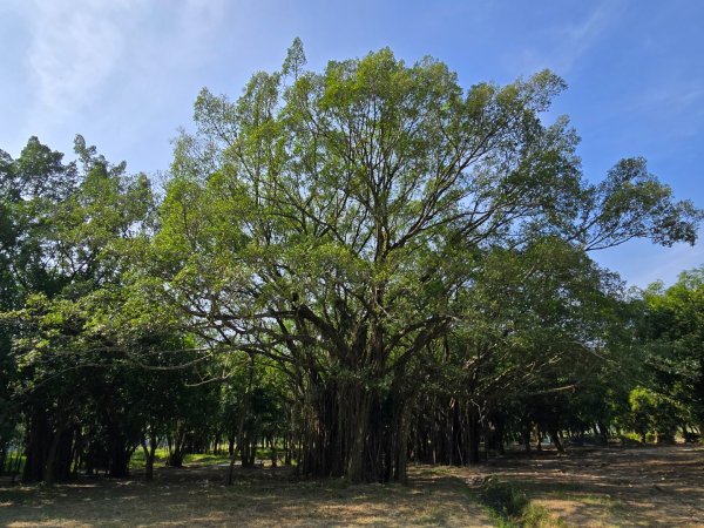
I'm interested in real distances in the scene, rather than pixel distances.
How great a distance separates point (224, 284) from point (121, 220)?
13.5ft

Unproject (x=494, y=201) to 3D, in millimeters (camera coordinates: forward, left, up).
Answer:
(12742, -3575, 1574)

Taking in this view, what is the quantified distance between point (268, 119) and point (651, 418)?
37.1 m

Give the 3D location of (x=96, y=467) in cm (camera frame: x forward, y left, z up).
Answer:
(2020, 1015, -810)

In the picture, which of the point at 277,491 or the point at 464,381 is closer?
the point at 277,491

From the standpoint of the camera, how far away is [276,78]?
40.7 feet

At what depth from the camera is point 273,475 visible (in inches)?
709

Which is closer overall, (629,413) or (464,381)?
(464,381)

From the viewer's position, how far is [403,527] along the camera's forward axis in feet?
25.2

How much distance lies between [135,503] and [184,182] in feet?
22.7

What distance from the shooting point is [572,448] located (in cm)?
3647

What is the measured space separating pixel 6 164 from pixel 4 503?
9514 millimetres

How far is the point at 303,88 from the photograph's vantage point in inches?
462

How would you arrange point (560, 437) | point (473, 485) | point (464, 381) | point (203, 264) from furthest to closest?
point (560, 437), point (464, 381), point (473, 485), point (203, 264)

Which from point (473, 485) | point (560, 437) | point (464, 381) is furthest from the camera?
point (560, 437)

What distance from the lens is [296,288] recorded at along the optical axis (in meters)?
10.4

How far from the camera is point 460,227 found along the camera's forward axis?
13.7 metres

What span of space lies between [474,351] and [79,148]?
599 inches

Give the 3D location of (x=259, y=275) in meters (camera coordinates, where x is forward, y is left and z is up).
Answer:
(10.91, 1.98, -0.24)

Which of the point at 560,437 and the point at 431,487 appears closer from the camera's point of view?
the point at 431,487

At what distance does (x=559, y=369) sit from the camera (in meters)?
16.3

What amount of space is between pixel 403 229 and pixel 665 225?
6333 millimetres

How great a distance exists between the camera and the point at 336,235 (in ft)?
46.2
